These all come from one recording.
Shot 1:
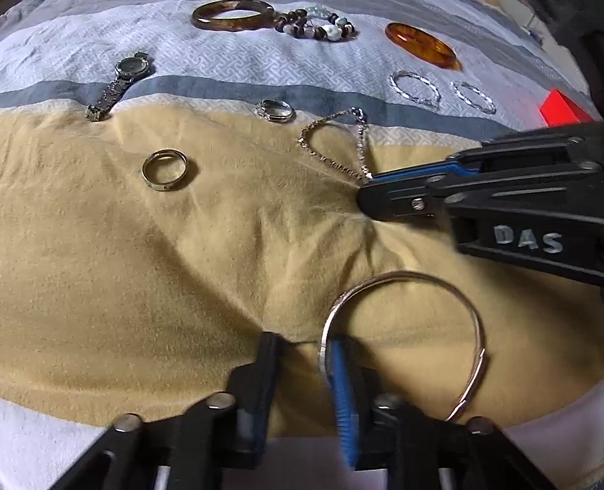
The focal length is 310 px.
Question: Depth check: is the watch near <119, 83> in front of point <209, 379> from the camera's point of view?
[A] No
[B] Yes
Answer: [A]

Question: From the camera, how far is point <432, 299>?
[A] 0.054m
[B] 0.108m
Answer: [B]

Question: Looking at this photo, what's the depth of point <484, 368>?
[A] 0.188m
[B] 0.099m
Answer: [B]

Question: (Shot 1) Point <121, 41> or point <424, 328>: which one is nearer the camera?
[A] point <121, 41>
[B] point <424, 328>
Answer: [B]

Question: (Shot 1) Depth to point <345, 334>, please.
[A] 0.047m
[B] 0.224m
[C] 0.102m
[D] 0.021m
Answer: [C]

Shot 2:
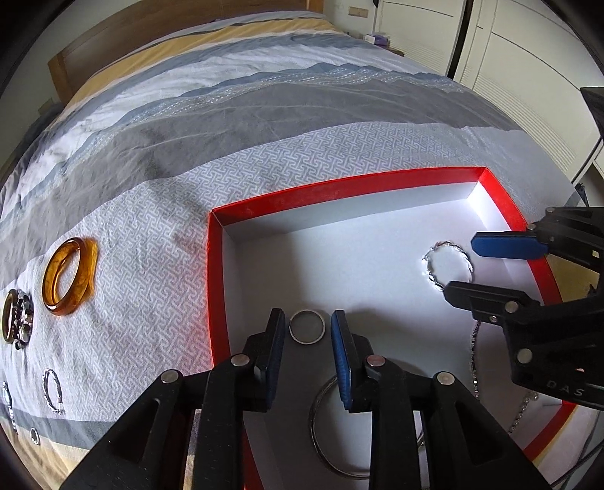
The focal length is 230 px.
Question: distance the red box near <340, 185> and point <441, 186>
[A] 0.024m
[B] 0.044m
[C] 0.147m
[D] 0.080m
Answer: [D]

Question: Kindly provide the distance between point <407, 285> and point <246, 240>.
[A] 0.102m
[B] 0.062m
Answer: [A]

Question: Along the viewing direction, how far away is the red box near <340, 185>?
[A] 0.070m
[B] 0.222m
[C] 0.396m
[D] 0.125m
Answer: [D]

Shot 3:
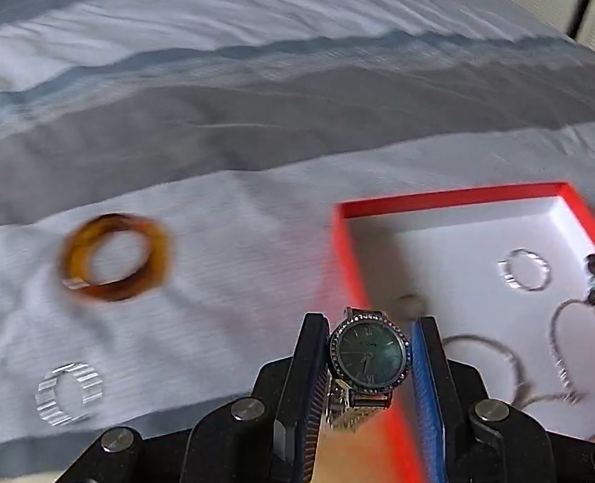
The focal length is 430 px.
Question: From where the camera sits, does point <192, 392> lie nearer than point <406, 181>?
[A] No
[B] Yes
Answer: [B]

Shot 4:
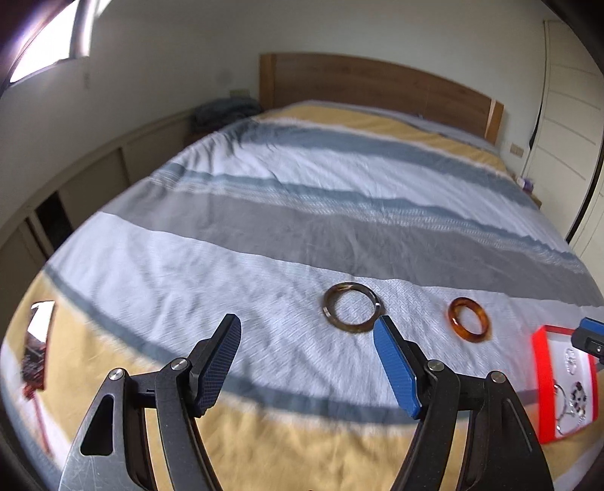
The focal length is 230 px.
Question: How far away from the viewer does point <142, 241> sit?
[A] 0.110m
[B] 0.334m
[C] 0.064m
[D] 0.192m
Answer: [B]

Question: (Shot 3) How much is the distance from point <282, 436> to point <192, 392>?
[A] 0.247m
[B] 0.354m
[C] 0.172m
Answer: [C]

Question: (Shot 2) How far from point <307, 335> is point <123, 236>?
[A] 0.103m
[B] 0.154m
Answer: [B]

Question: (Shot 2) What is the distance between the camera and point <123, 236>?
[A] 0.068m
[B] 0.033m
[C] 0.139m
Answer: [C]

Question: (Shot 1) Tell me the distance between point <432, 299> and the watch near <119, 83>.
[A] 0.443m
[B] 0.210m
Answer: [B]

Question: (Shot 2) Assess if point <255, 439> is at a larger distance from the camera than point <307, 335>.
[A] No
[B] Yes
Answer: [A]

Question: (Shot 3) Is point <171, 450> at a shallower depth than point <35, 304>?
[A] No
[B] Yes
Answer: [B]

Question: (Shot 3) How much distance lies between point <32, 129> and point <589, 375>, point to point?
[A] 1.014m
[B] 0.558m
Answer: [B]

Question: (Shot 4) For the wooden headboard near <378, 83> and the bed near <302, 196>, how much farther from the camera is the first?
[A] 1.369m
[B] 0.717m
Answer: [B]

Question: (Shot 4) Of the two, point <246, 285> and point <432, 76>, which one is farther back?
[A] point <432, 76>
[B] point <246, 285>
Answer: [A]

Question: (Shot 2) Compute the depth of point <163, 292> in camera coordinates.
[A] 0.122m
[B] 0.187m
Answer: [A]

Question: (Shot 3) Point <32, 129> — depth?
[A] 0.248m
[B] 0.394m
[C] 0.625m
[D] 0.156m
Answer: [B]

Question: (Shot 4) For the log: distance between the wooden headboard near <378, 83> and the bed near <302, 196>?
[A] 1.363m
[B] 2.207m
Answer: [A]

